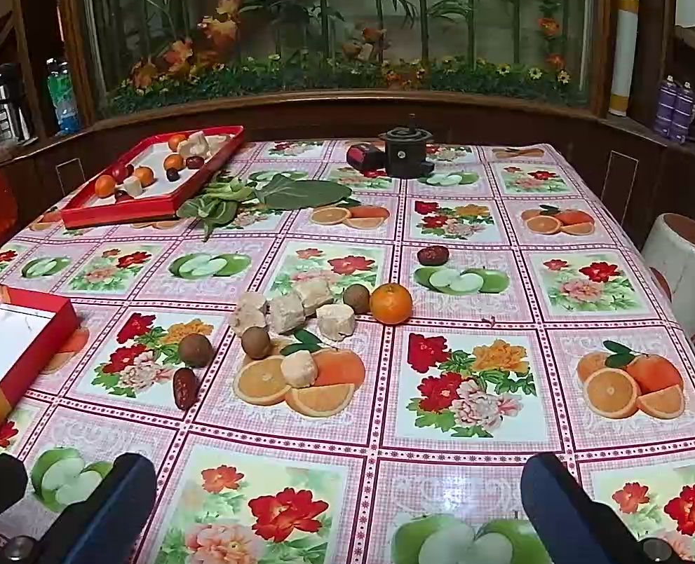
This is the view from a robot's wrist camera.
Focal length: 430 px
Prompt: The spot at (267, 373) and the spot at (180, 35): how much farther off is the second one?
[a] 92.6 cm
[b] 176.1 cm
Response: a

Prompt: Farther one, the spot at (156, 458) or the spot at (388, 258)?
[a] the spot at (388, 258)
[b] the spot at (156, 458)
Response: a

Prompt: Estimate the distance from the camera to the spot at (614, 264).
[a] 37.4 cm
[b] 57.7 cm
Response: a

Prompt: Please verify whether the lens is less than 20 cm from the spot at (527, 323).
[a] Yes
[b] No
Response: b

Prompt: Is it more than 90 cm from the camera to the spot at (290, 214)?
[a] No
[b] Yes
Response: a

